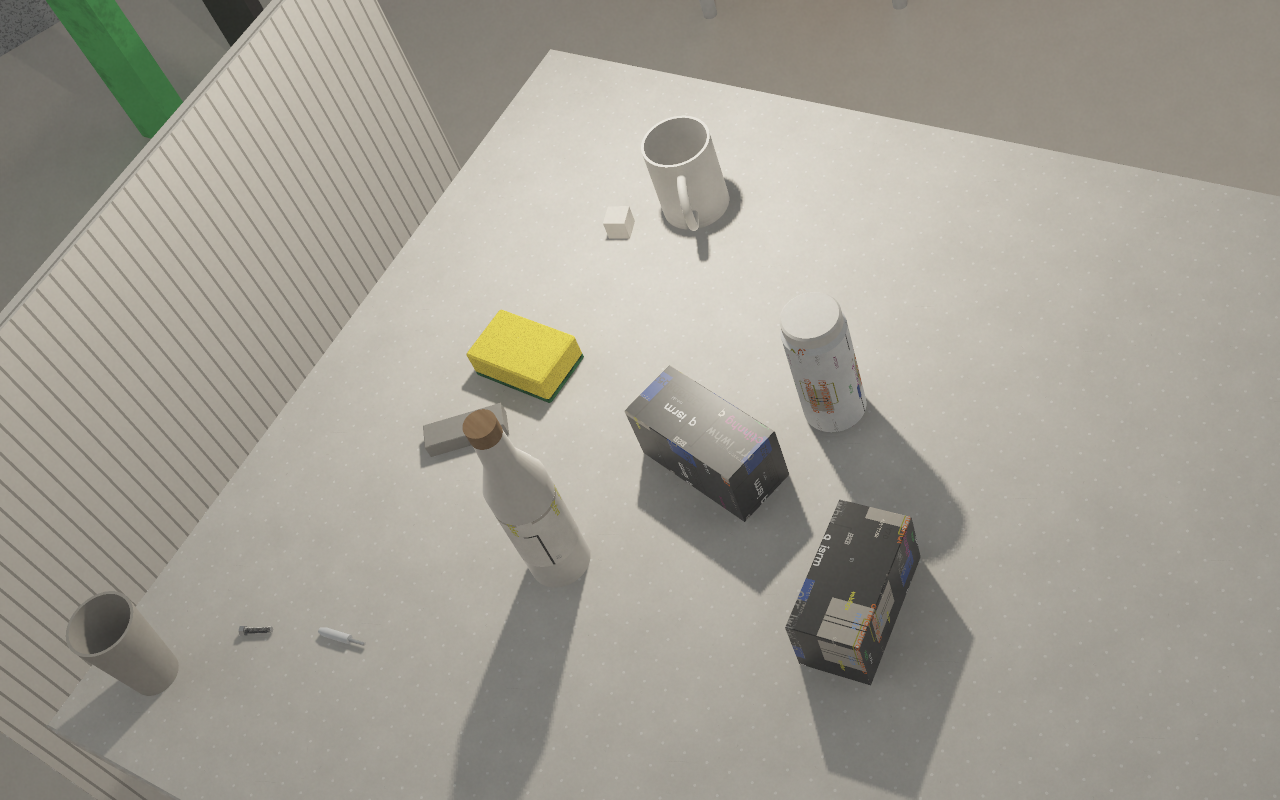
Find the distance between the cup seen at (131, 653) and the camera. I need it in m. Answer in JSON.
Answer:
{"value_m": 1.44}
Looking at this photo, what's the depth of the sponge seen at (525, 355)? I need it in m. Answer in JSON.
Answer:
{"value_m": 1.59}
In the actual world, the box seen at (708, 442) is how far from the cup seen at (131, 653)? I need it in m. Answer in JSON.
Answer:
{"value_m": 0.57}
Quick one: the box seen at (708, 442) or the spot at pixel (388, 110), which is farther out from the camera? Answer in JSON.
Answer:
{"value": "spot at pixel (388, 110)"}
